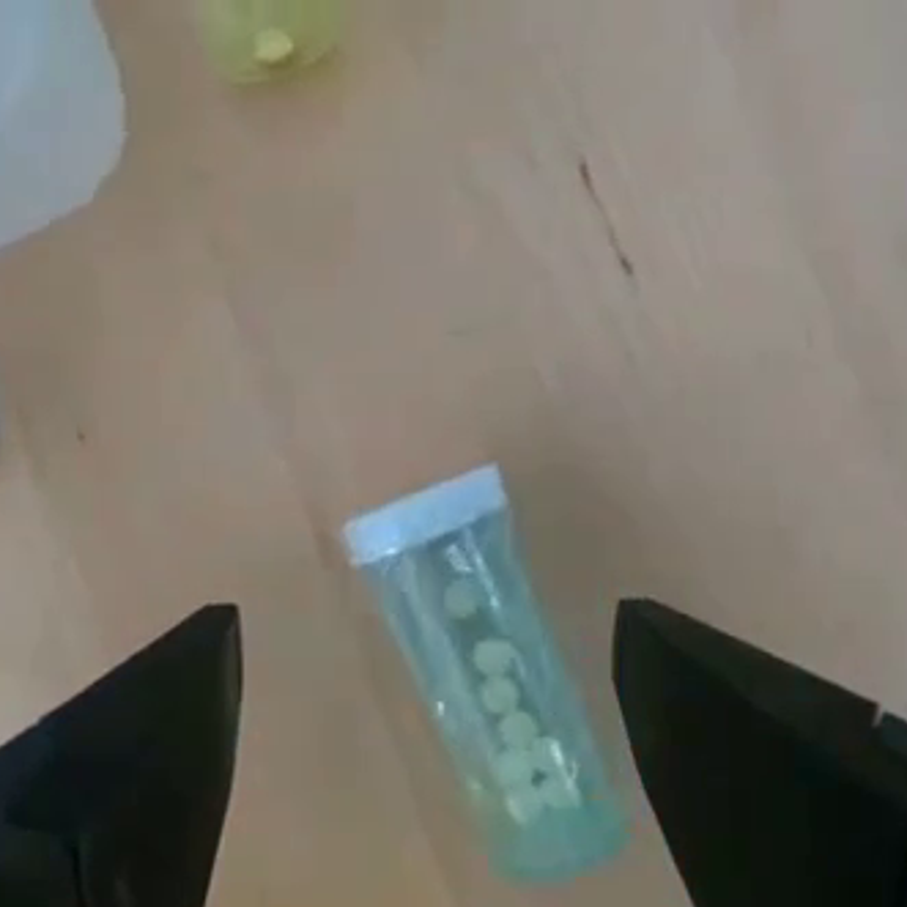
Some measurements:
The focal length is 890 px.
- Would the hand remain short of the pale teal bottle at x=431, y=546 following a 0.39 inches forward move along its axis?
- yep
